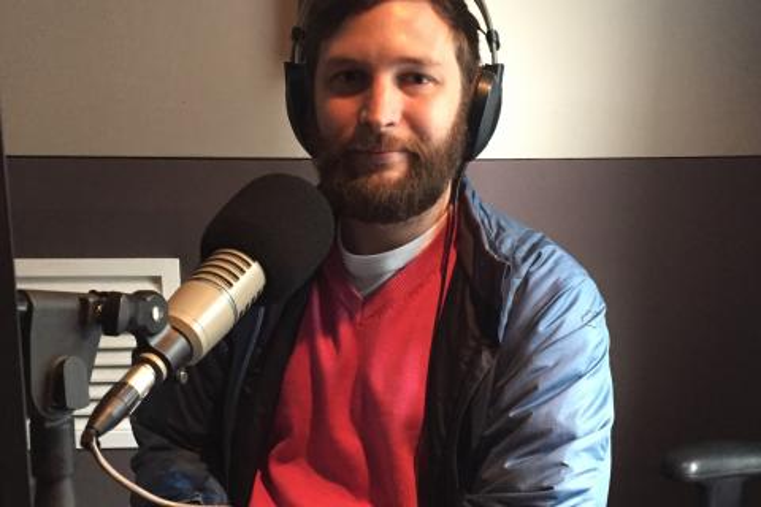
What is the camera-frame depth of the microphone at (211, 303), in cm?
62.2
